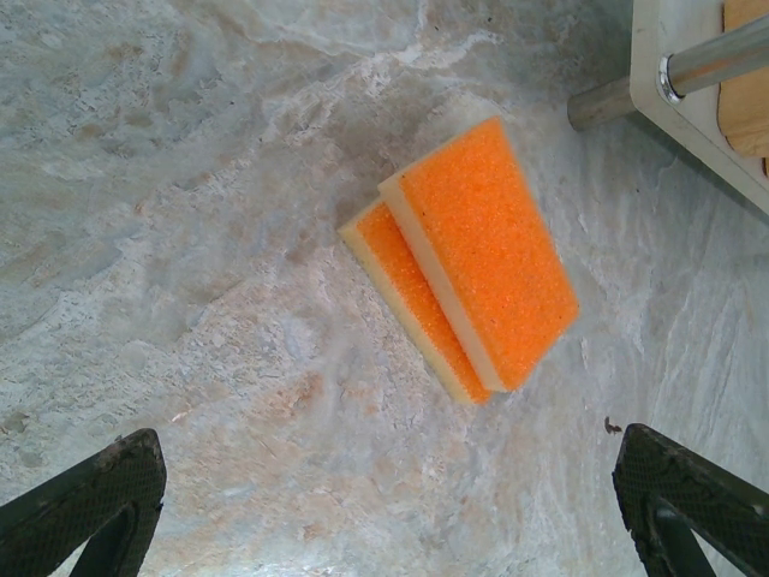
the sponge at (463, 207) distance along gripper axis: 5.3 inches.
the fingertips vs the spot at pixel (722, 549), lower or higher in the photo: Higher.
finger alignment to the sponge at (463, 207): Right by 1.3 inches; up by 0.4 inches.
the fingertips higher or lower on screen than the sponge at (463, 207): Lower.
